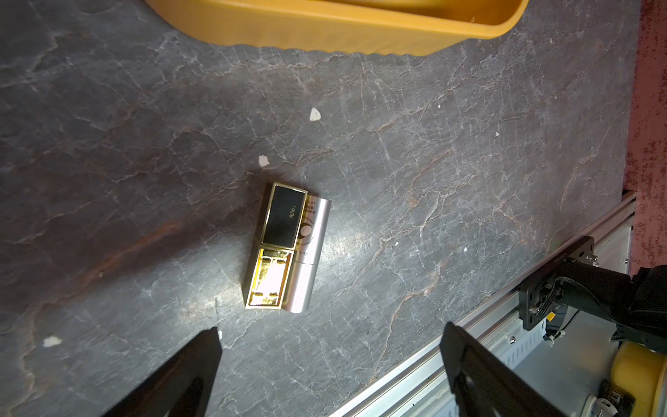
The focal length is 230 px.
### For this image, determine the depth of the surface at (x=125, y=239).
13.2 cm

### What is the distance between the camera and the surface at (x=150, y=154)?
13.2 cm

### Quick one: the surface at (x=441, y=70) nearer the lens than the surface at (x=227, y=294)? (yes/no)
No

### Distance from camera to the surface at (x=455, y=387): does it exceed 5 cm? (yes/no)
Yes

